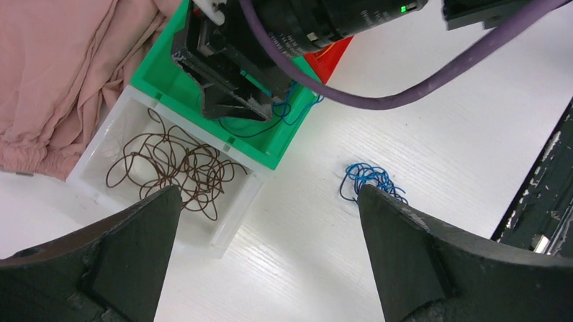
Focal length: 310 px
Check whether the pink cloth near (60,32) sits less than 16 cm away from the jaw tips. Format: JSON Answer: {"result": false}
